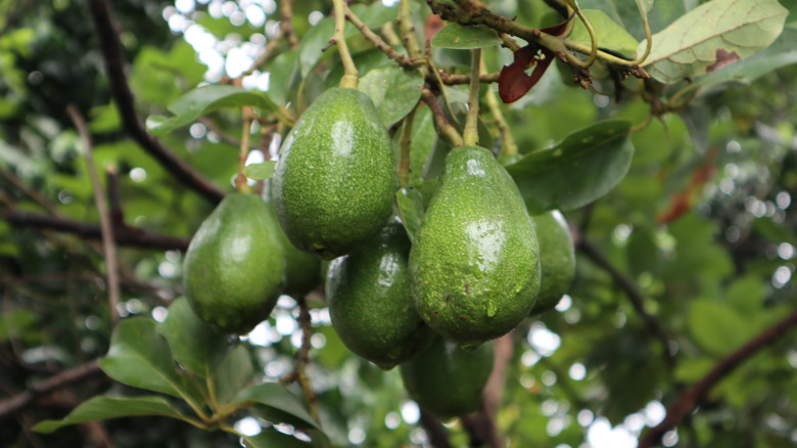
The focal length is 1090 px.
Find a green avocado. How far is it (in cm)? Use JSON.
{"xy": [475, 253], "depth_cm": 55.9}
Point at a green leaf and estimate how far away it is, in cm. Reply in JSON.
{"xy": [111, 410], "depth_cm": 72.0}
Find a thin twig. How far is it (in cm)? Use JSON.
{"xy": [103, 215], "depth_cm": 96.3}
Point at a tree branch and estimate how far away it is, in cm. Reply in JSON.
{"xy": [95, 231], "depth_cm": 104.3}
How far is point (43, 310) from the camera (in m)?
1.227
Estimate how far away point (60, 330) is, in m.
1.247
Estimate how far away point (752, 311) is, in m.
1.277
